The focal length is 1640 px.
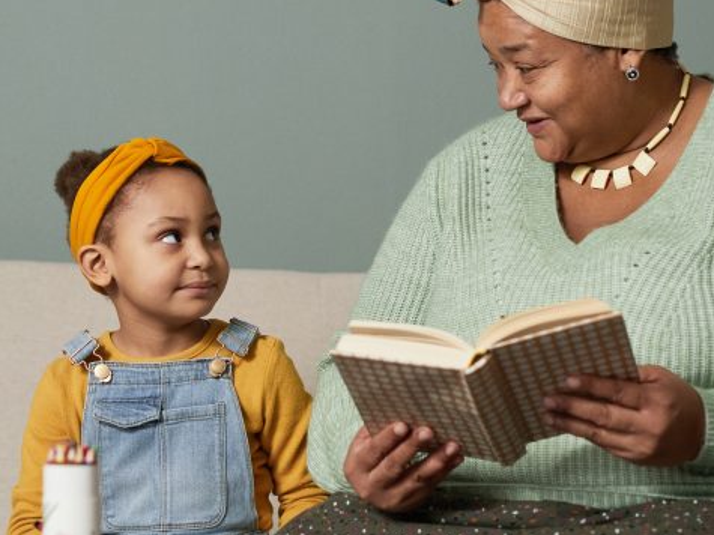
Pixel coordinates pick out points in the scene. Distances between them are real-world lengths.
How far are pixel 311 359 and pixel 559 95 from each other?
78cm

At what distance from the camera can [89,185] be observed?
2.08 metres

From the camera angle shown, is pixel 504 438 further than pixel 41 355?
No

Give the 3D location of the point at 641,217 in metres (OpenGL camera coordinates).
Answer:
(0.30, 0.05, -1.76)

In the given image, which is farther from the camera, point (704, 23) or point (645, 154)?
point (704, 23)

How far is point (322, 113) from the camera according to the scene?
2.81 m

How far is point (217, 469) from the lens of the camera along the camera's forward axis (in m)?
2.04

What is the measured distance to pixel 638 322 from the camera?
1671 millimetres

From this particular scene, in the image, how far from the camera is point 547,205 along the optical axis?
1.85 m

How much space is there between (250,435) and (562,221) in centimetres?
50

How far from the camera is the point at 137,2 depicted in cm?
281

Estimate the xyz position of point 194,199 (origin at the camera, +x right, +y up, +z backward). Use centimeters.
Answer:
(-20, 9, -205)

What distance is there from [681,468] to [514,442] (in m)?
0.22

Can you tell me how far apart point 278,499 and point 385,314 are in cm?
34

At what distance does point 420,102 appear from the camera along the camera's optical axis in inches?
110

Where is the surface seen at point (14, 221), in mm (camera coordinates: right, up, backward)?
(-592, 79, -2809)

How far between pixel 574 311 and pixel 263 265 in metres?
1.50

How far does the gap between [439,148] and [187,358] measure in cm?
88

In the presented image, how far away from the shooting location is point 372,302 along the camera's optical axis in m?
1.92

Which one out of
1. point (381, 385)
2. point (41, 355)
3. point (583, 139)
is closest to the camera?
point (381, 385)

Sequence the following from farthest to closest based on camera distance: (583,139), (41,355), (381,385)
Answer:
(41,355) > (583,139) > (381,385)

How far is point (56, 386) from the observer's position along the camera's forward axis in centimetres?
206

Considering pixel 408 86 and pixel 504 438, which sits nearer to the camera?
pixel 504 438
